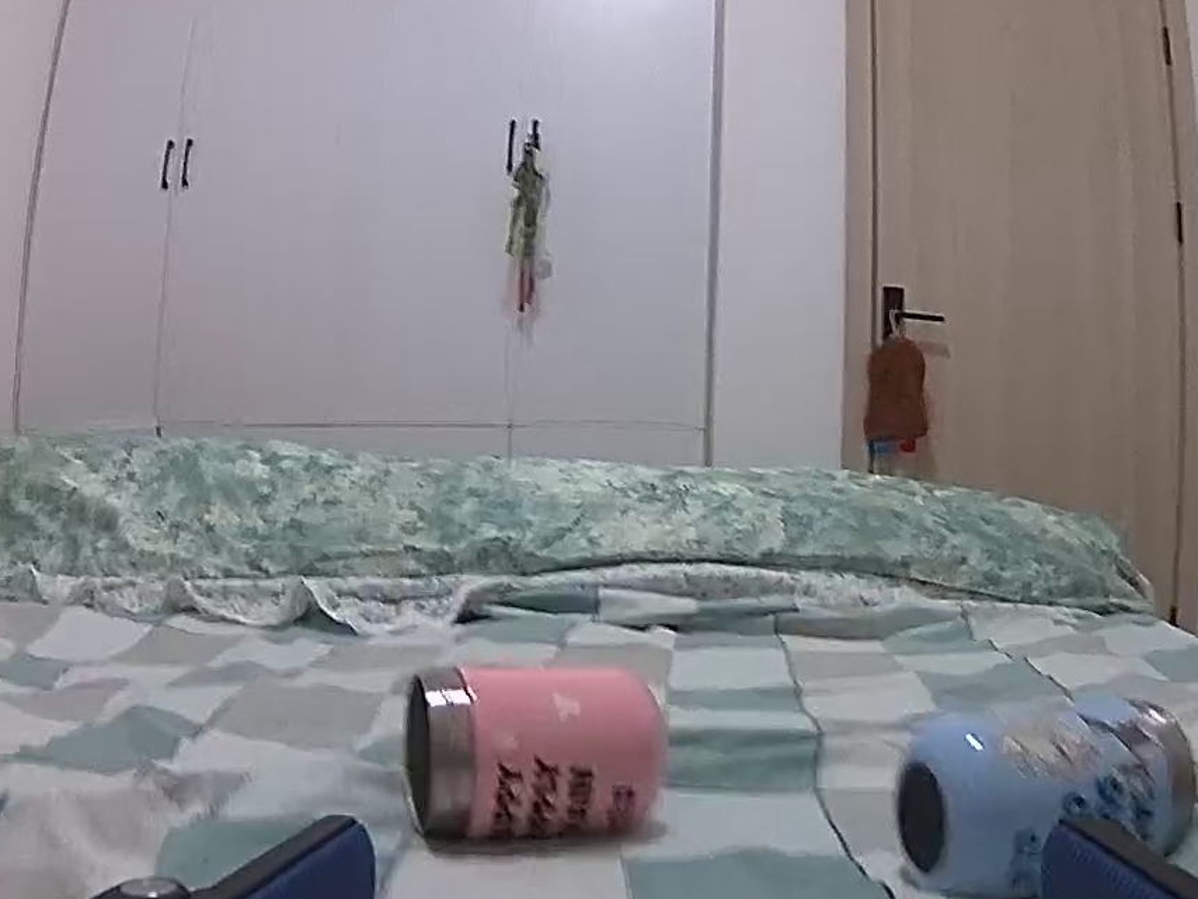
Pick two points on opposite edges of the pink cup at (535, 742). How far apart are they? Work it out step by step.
Physical size ~ 7.9 cm
Endpoints: (535, 668), (535, 837)
Apparent size = 837 - 668 = 169 px
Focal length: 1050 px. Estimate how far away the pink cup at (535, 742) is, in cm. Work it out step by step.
Distance = focal length * physical size / apparent size = 1050 * 7.9 / 169 = 49.1 cm
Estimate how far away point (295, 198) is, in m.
2.193
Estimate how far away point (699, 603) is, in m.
1.060
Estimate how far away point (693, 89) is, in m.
2.237
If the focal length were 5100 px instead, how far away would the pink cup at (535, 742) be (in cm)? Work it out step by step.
Distance = focal length * physical size / apparent size = 5100 * 7.9 / 169 = 238.4 cm
